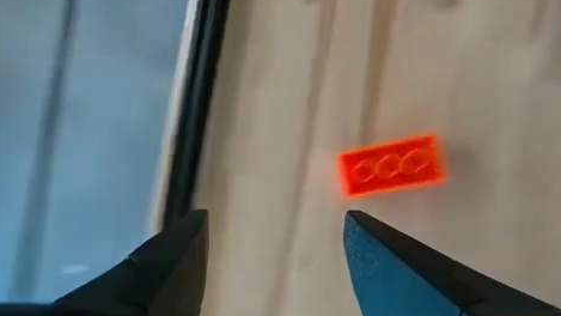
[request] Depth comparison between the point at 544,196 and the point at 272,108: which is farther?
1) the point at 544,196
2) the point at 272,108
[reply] 2
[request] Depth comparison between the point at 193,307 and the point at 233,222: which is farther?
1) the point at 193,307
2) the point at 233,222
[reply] 2
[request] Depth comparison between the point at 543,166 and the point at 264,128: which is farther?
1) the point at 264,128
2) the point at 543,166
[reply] 1
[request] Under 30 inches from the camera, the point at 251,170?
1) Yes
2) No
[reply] 1
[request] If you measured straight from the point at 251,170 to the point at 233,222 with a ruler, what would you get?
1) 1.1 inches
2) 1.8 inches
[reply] 2
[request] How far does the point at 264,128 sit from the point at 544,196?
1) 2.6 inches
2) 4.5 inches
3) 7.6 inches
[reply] 3
